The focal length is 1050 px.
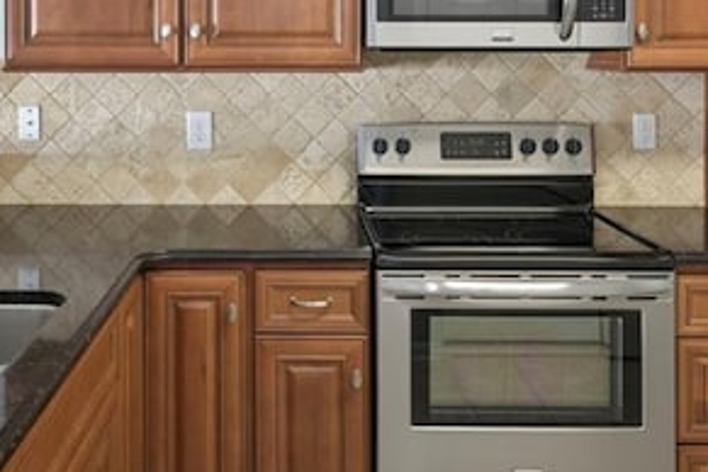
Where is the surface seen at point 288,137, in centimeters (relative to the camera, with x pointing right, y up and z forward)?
(-21, 31, 328)

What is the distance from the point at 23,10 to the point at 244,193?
89 cm

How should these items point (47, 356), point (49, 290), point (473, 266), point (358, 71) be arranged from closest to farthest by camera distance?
point (47, 356) < point (49, 290) < point (473, 266) < point (358, 71)

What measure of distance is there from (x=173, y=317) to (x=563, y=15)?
4.21 ft

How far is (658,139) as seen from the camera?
3.32 metres

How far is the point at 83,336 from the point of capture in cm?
183

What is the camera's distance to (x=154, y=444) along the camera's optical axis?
105 inches

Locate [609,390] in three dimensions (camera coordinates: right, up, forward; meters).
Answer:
(0.62, -0.37, 2.67)

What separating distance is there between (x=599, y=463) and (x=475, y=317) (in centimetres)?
46

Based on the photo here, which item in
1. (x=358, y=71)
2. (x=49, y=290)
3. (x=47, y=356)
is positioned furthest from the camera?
(x=358, y=71)

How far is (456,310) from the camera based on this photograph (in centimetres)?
263

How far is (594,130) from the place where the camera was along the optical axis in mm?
3282

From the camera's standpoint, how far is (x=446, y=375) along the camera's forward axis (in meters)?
2.65

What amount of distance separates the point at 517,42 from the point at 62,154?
1.45 m

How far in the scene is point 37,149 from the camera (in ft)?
10.7

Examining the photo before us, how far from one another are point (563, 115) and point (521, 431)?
1.08 metres

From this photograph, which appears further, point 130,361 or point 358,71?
point 358,71

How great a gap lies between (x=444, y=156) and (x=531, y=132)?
10.9 inches

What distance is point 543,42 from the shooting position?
2829 mm

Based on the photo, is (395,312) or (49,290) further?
(395,312)

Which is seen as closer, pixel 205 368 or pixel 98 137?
pixel 205 368

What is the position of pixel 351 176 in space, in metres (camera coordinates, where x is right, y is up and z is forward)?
(-0.01, 0.19, 3.30)

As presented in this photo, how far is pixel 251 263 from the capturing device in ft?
8.68
